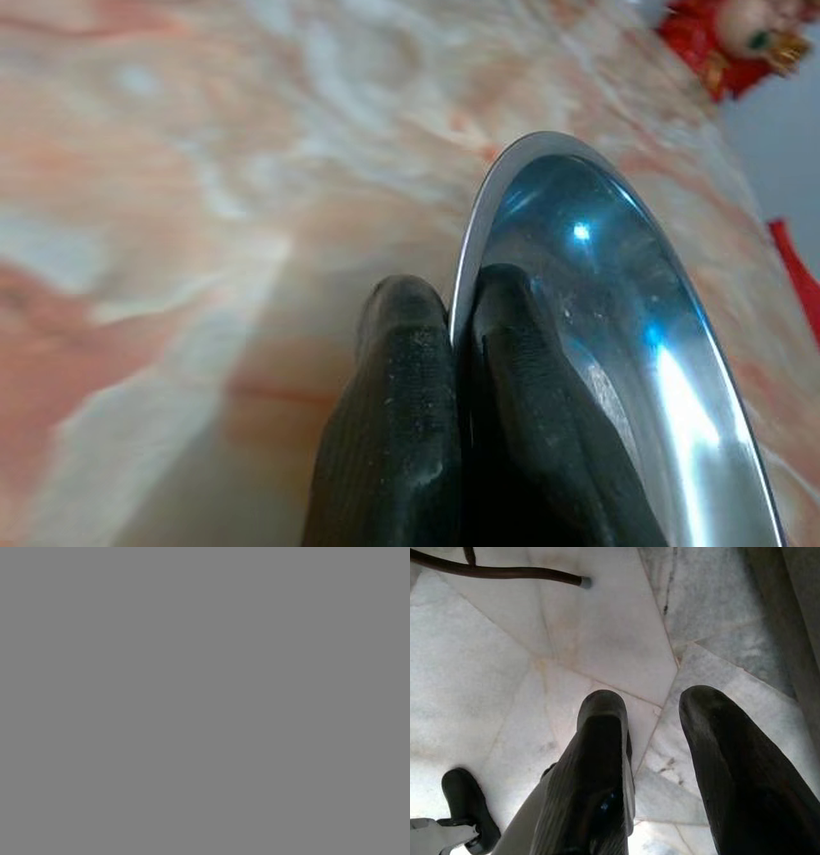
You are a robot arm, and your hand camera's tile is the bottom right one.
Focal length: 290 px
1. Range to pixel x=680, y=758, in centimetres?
65.2 centimetres
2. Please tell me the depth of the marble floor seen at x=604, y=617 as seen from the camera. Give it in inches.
25.9 inches
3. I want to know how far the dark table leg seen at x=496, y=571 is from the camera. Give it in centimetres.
53.7 centimetres
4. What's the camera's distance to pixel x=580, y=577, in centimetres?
63.3 centimetres
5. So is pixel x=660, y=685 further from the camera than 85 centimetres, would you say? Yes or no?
no
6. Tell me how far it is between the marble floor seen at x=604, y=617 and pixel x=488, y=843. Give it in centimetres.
57.2 centimetres
